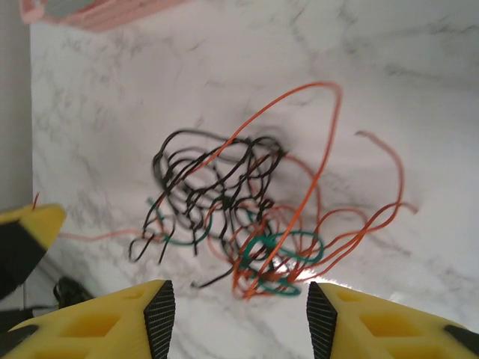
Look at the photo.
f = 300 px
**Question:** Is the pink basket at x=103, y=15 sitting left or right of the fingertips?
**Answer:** left

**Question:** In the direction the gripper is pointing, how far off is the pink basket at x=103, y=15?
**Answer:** 289 millimetres

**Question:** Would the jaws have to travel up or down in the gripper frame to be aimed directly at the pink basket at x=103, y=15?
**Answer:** up

